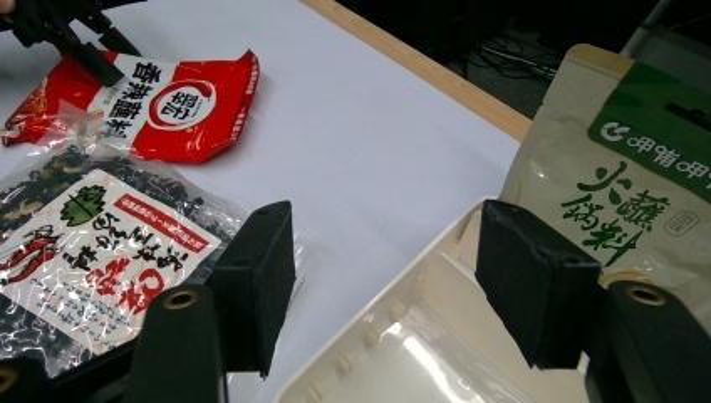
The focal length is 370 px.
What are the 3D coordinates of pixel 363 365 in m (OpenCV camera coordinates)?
(0.005, 0.108, 0.239)

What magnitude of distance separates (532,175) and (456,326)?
115 millimetres

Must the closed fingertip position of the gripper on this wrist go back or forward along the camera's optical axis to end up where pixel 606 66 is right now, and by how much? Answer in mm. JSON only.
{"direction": "forward", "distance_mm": 72}

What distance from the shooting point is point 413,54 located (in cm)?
52.4

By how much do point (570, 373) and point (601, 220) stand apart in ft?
0.31

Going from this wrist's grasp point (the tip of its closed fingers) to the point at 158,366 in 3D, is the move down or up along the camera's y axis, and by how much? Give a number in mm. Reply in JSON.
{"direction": "down", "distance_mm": 16}

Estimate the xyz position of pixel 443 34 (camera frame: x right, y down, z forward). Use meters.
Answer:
(0.391, -0.737, 1.604)

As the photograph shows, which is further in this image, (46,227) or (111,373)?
(46,227)

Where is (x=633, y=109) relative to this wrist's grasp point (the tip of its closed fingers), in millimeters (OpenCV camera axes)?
(134, -54, 74)

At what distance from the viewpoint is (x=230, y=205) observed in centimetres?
30.5

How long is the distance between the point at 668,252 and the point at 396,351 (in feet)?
0.56

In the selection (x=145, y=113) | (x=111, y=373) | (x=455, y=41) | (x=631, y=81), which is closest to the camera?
(x=111, y=373)

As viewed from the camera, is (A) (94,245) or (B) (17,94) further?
(B) (17,94)

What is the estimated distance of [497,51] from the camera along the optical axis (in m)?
1.85

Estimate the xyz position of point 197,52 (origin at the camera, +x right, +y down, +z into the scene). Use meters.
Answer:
(-0.194, -0.182, 0.445)

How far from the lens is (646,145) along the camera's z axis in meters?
0.19

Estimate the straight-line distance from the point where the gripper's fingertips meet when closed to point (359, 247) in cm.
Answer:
18.8

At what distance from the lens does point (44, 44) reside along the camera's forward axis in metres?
0.43

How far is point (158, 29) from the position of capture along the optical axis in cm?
46.9

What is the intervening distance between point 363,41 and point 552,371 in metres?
0.47

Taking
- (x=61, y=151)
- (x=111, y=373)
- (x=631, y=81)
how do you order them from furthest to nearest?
(x=61, y=151), (x=631, y=81), (x=111, y=373)

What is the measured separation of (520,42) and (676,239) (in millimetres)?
2066

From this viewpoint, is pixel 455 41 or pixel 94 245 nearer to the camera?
pixel 94 245

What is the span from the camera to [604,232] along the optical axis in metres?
0.23

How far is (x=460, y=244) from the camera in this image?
28.3 cm

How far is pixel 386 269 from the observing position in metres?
0.29

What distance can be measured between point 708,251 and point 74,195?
404 mm
